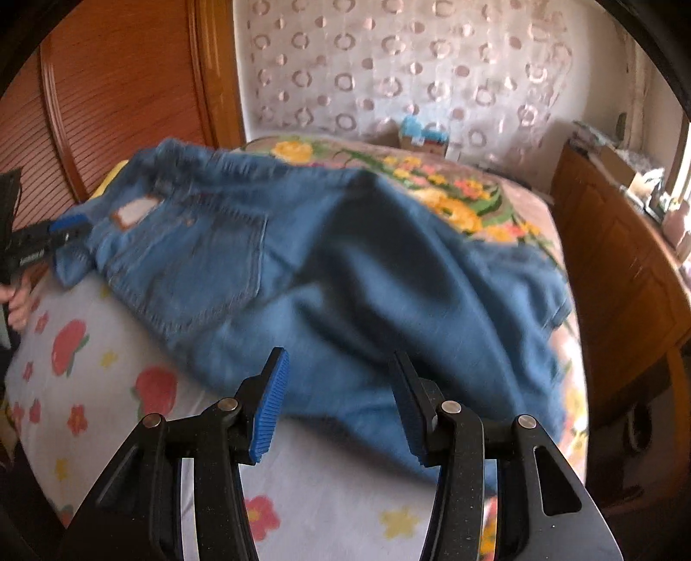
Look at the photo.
Question: Give me the depth of pixel 122,215. I need it in inches. Round it. Reply in plain English.
Answer: Roughly 10 in.

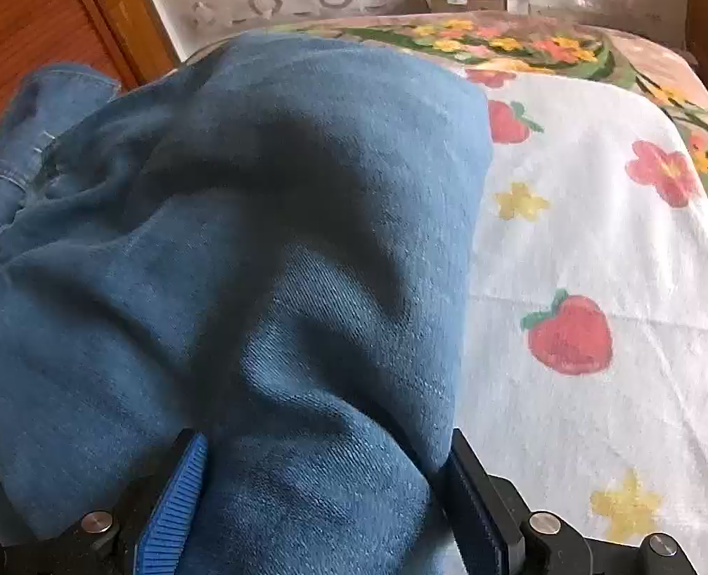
Question: Give me the depth of pixel 200,184. I need it in inches. Round it. Reply in plain English.
Answer: Roughly 6 in.

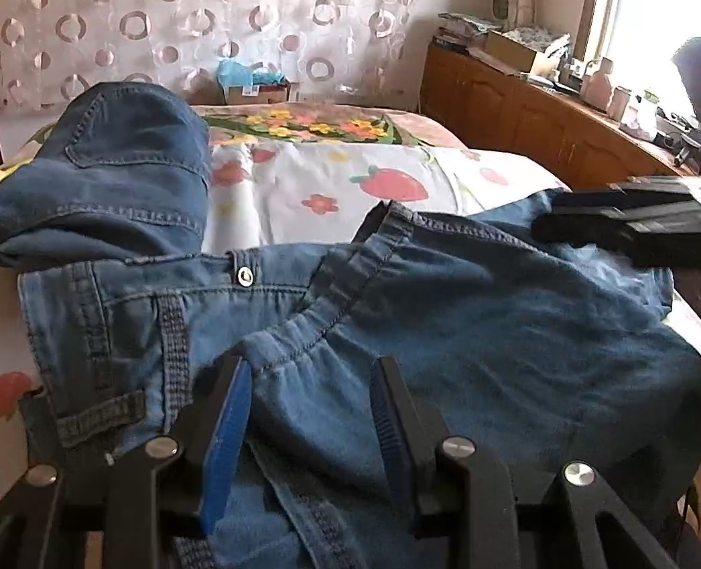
Question: Give me the depth of pixel 572,476. I need it in inches. Round it. Reply in plain English.
Answer: Roughly 3 in.

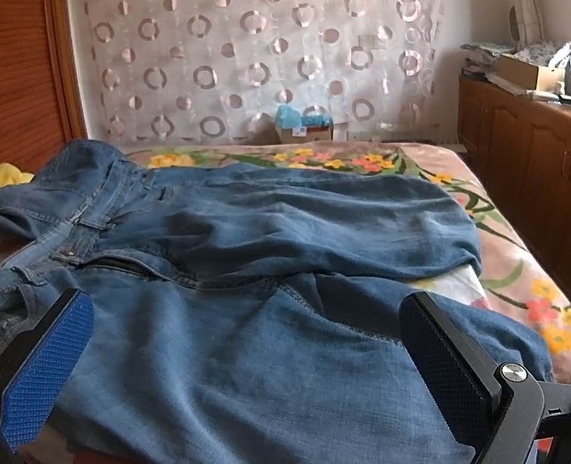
Question: Give me the depth of pixel 167,59. I need it in inches. Round it. Reply in plain English.
Answer: Roughly 77 in.

